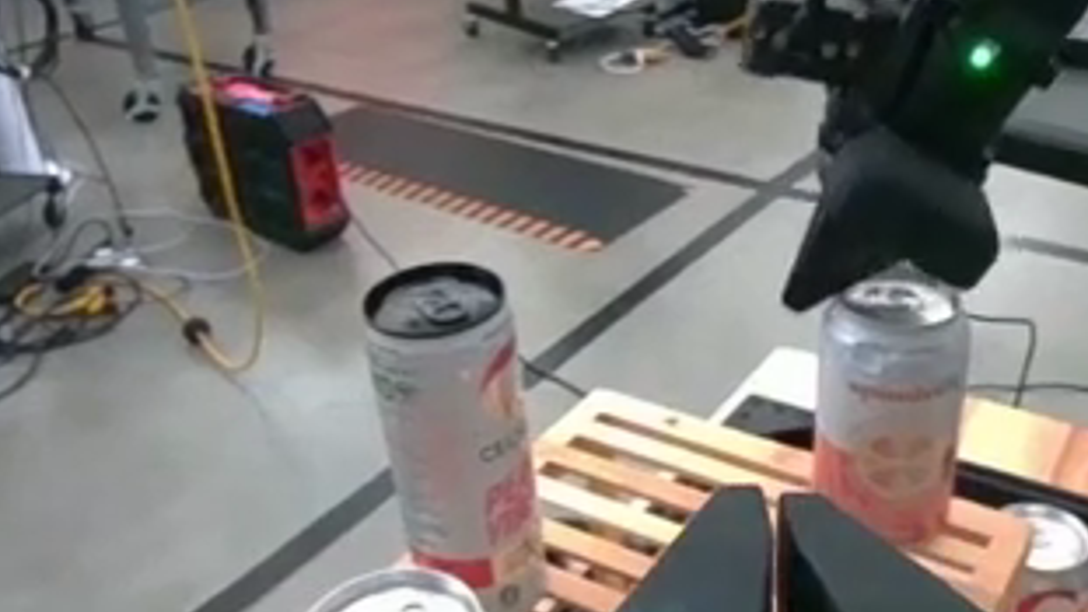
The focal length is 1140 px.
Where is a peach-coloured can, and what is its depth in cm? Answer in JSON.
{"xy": [886, 410], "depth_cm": 48.0}
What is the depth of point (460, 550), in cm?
46.0
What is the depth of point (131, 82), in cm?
427.9
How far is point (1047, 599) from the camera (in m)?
0.583
